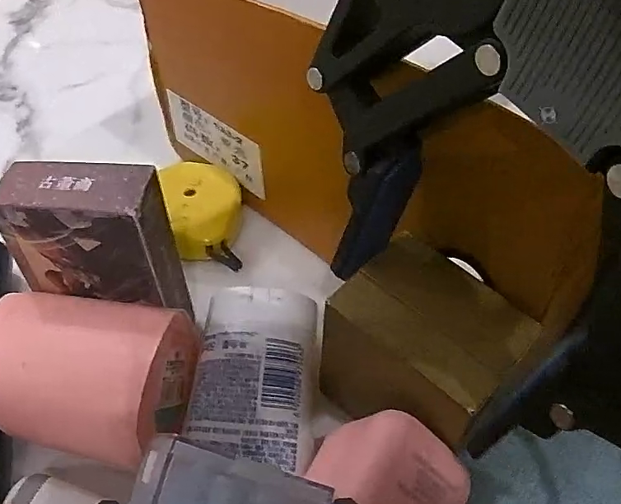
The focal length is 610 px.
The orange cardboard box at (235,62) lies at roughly 23.5 centimeters from the camera.
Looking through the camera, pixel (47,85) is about 39.5 centimeters away.
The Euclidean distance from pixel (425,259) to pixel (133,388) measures 10.3 centimeters.
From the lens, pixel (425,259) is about 20.3 centimeters away.
